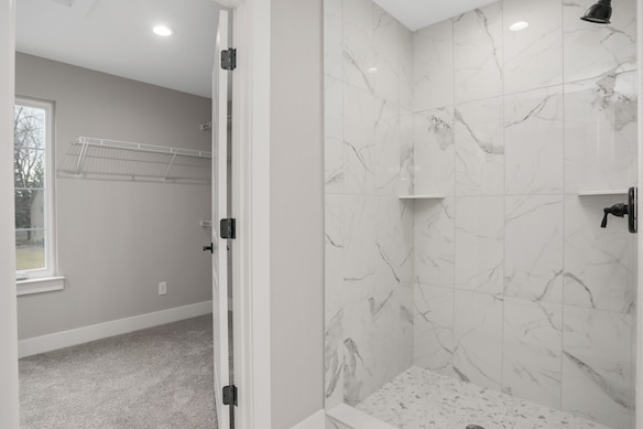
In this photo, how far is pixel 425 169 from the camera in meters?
2.42

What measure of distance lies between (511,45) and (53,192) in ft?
12.1

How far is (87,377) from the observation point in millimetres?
2478

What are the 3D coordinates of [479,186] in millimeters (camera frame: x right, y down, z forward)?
(1005, -176, 2194)

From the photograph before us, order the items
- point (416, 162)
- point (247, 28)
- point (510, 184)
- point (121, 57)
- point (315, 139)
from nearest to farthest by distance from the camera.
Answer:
point (247, 28) → point (315, 139) → point (510, 184) → point (416, 162) → point (121, 57)

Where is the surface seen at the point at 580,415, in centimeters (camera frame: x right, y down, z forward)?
(139, 107, 187)

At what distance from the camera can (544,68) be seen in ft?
6.39

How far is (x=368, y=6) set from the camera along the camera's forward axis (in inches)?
81.2

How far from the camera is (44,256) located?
3.01 meters

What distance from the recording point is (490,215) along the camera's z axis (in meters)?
2.16

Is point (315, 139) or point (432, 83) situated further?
point (432, 83)

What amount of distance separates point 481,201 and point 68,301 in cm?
347

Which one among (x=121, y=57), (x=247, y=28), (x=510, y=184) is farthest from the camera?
(x=121, y=57)

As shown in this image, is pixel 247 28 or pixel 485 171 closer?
pixel 247 28

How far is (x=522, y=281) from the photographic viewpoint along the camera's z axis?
2.05 meters

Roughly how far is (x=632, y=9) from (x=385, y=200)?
1525 millimetres

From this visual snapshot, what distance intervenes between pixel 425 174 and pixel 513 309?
101cm

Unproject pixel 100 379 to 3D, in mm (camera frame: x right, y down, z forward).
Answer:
(-1566, 1171, 2443)

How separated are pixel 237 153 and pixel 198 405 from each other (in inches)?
63.1

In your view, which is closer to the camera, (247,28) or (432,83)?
(247,28)

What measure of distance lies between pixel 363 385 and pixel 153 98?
3.35 meters

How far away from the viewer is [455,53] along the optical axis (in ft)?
7.44

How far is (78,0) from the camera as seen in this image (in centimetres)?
209
